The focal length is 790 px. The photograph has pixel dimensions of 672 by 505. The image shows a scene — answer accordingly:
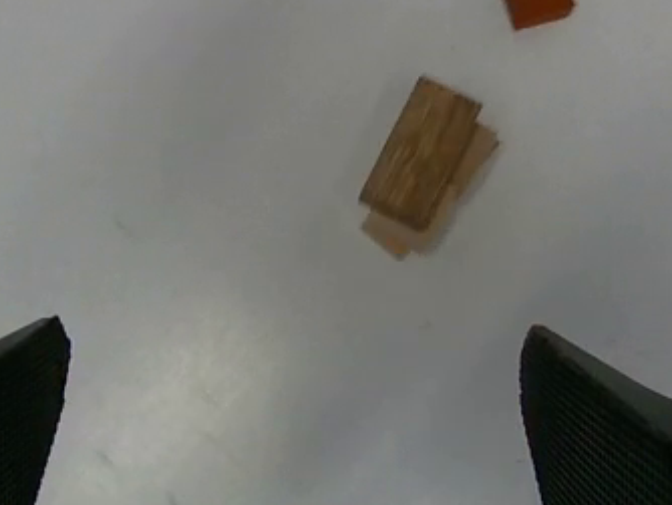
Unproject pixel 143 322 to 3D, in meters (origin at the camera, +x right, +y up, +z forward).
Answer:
(-0.091, -0.033, 0.371)

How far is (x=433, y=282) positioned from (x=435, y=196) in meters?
0.07

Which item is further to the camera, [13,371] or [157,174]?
[157,174]

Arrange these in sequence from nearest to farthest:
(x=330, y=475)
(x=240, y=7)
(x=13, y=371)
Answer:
(x=13, y=371) → (x=330, y=475) → (x=240, y=7)

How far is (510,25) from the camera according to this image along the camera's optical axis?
0.39 metres

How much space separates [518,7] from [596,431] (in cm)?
32.1

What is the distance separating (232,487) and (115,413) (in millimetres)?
64

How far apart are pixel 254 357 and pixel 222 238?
5.8cm

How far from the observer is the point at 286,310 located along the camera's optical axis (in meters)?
0.37

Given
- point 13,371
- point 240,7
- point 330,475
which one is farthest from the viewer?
point 240,7

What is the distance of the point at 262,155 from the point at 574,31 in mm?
168

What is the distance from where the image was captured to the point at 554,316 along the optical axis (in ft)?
1.24

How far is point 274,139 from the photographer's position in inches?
15.07

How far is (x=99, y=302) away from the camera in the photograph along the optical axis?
0.37 meters

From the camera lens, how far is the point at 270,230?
0.38m

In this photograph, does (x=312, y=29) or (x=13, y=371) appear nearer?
(x=13, y=371)

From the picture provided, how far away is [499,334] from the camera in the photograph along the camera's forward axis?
376 mm

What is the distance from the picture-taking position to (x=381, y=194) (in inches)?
12.96

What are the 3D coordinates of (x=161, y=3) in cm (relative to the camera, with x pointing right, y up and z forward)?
(-8.7, 12.4, 38.8)

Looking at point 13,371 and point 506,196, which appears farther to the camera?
point 506,196

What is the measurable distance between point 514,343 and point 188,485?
166 millimetres

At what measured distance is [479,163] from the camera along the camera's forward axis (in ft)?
1.26

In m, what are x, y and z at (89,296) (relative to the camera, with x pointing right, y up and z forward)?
(-0.117, -0.021, 0.371)
